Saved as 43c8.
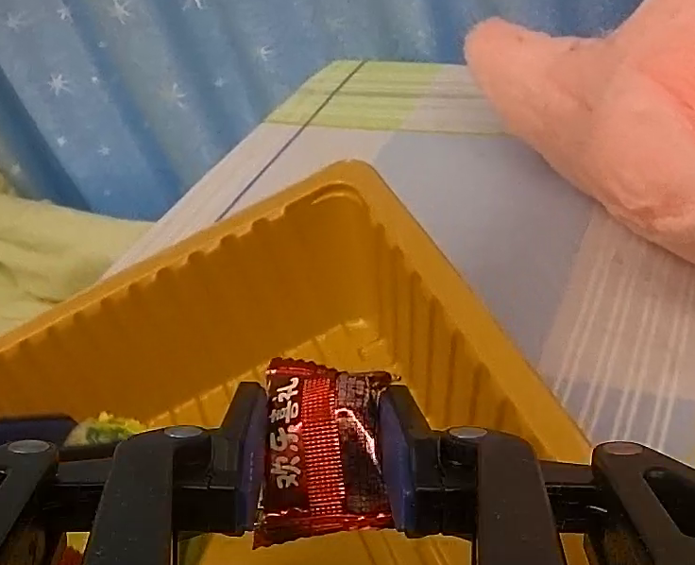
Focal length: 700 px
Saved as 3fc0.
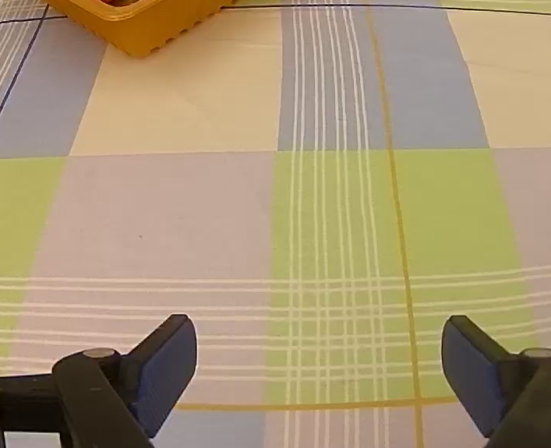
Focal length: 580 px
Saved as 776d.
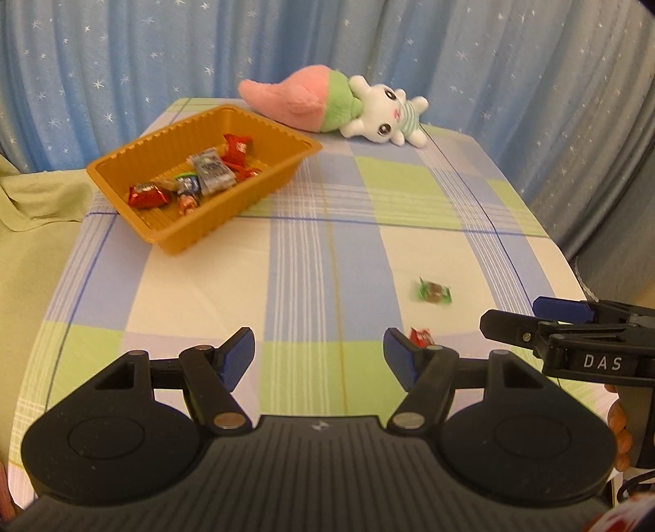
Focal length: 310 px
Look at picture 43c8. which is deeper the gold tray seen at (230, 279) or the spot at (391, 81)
The spot at (391, 81).
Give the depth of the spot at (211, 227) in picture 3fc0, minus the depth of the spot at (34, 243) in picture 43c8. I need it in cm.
-54.9 cm.
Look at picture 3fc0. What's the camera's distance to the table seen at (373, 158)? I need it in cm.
37.8 cm.
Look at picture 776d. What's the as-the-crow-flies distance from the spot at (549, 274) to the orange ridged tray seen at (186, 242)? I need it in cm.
54.7 cm.
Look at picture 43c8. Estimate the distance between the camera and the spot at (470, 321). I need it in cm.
22.7 cm.
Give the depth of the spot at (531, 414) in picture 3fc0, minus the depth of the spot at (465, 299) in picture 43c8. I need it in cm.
-15.8 cm.
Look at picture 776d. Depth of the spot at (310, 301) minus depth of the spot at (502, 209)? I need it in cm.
-18.4 cm.
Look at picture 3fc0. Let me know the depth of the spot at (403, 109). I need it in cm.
40.5 cm.
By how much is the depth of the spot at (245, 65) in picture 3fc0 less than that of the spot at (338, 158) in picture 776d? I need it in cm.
7.4 cm.
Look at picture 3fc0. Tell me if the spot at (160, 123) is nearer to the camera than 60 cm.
Yep.
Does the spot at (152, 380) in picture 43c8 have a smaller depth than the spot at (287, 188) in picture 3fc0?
Yep.
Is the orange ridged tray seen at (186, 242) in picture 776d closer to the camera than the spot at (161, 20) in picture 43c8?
Yep.
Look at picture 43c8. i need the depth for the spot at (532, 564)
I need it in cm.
6.7 cm.
